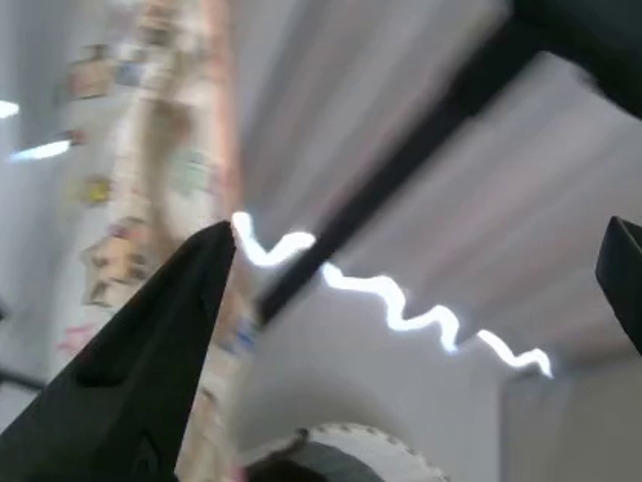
(1) What depth would a depth sensor at the camera report for the point at [451, 368]? Answer in a sentence.
Solution: I'd say 1.444 metres.
(2) What depth would a depth sensor at the camera report for the point at [390, 51]? Answer in a sentence.
Solution: I'd say 0.817 metres.
(3) What depth would a depth sensor at the camera report for the point at [378, 121]? Answer in a sentence.
Solution: I'd say 0.932 metres.
(4) What depth would a depth sensor at the camera report for the point at [577, 146]? Answer in a sentence.
Solution: I'd say 0.873 metres.
(5) What depth would a depth sensor at the camera report for the point at [416, 322]? Answer in a sentence.
Solution: I'd say 1.459 metres.
(6) What depth would a depth sensor at the camera report for the point at [381, 271]? Answer in a sentence.
Solution: I'd say 1.369 metres.
(7) distance camera the point at [581, 276]
Answer in a sentence.
Solution: The camera is 1.171 metres from the point at [581, 276].
